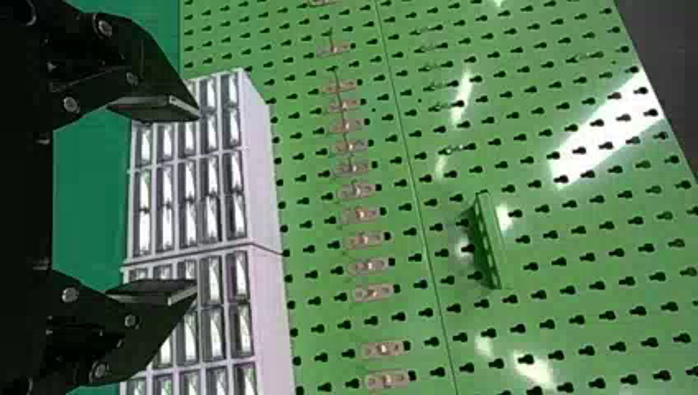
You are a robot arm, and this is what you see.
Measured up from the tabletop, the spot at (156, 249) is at 15.3 cm.
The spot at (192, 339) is 15.9 cm above the tabletop.
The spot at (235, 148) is 15.4 cm above the tabletop.
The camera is 68.0 cm above the tabletop.
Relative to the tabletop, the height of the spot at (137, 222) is 15.5 cm.
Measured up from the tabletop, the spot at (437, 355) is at 0.0 cm.
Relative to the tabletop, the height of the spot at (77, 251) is 23.7 cm.
